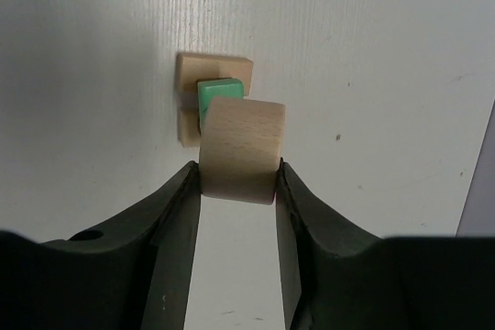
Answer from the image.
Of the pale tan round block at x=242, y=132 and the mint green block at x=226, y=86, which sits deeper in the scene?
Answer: mint green block
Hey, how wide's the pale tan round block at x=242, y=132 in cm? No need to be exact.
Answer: 3
